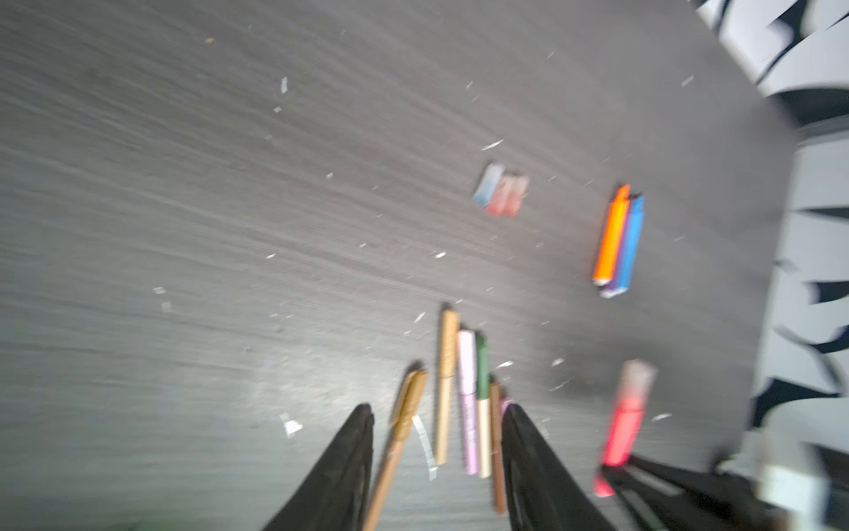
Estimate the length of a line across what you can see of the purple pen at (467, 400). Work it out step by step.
True size ≈ 13.8 cm
Opposite edges: (466, 330), (469, 474)
Size in pixels = √((469 - 466)² + (474 - 330)²) = 144 px
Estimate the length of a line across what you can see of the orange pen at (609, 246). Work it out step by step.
True size ≈ 12.3 cm
Opposite edges: (601, 285), (624, 184)
Size in pixels = √((624 - 601)² + (285 - 184)²) = 104 px
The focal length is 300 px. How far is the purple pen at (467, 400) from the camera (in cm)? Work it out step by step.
Distance from the camera = focal length · true size / size in pixels = 300 · 13.8 / 144 = 28.8 cm
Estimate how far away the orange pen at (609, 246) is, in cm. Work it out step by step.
Distance from the camera = focal length · true size / size in pixels = 300 · 12.3 / 104 = 35.5 cm
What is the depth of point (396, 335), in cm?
26.7
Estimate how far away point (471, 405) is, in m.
0.289
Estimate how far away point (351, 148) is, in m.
0.246
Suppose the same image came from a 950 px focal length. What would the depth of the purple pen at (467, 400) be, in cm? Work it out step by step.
Distance from the camera = focal length · true size / size in pixels = 950 · 13.8 / 144 = 91.0 cm
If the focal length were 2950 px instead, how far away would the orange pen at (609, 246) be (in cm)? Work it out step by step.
Distance from the camera = focal length · true size / size in pixels = 2950 · 12.3 / 104 = 348.9 cm
